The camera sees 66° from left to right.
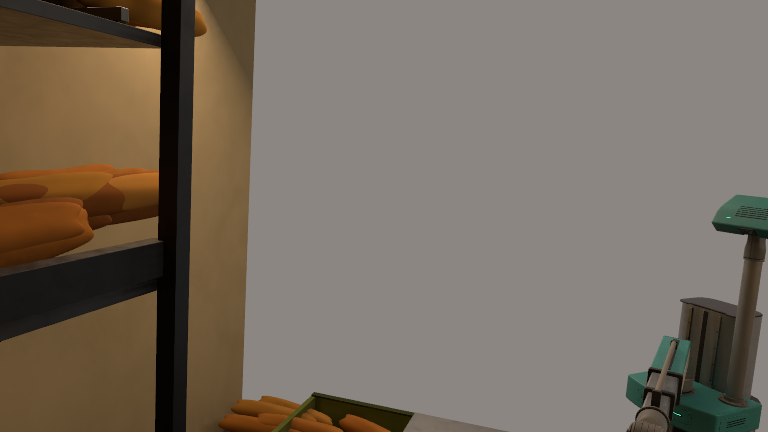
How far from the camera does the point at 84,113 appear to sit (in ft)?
7.512

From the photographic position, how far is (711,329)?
2.117 meters

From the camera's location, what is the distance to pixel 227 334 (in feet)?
11.270

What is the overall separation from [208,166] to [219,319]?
0.877 meters

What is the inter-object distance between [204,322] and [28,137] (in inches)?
56.78

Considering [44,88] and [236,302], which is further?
[236,302]

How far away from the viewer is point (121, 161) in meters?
2.501

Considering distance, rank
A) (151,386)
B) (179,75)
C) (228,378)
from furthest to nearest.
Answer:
(228,378) → (151,386) → (179,75)

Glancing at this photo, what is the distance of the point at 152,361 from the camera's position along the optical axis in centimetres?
282.2

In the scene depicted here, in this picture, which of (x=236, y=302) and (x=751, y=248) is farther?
(x=236, y=302)

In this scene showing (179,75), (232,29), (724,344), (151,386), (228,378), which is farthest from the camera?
(228,378)

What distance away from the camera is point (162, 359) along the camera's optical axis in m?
1.510

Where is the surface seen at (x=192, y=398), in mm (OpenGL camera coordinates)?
(-1023, -975, -3165)

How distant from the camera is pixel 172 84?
1.418 metres

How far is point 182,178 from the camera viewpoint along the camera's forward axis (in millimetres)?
1458

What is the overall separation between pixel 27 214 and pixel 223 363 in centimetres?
239.3

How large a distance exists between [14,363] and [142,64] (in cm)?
129.3

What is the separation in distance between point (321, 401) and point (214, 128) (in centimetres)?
165.6

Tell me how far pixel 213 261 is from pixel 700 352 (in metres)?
2.352

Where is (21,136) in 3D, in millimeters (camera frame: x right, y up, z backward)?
(-1249, 274, -2041)

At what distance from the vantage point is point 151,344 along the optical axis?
280.2 cm

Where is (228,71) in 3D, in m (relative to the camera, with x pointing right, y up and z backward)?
(-0.835, 0.776, -3.181)
